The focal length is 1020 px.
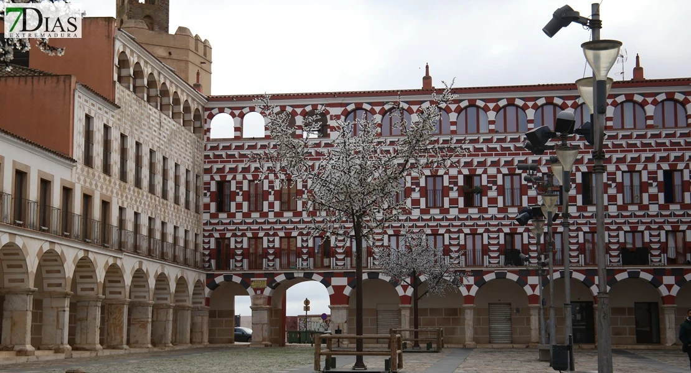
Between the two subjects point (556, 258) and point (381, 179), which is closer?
point (381, 179)

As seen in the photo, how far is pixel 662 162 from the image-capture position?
49594 millimetres

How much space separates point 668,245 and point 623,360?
1726 centimetres

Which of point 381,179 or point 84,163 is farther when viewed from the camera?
point 84,163

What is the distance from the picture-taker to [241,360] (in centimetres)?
3070

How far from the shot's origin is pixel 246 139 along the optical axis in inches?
2047

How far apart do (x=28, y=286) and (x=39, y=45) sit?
779 inches

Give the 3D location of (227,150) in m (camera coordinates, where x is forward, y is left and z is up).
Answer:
(51.94, 5.99, 1.85)

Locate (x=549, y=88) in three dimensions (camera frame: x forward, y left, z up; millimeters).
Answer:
(50531, -10095, 4840)

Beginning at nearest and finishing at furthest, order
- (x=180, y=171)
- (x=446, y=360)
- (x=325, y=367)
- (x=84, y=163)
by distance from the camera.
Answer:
(x=325, y=367), (x=446, y=360), (x=84, y=163), (x=180, y=171)

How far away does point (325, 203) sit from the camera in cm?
2367

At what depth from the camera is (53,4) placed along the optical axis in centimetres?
1139

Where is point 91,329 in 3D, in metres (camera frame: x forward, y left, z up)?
(35.47, 8.79, -4.97)

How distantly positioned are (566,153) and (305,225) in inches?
1390

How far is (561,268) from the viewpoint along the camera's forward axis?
48812 millimetres

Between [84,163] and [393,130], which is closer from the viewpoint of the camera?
[84,163]

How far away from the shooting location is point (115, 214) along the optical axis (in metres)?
39.1

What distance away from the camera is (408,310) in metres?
50.2

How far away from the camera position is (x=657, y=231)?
1934 inches

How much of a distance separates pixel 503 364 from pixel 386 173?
7.91 m

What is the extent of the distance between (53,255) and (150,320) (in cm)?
976

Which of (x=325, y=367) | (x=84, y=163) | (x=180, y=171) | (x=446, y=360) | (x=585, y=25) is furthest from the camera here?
(x=180, y=171)

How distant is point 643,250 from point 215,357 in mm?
24582
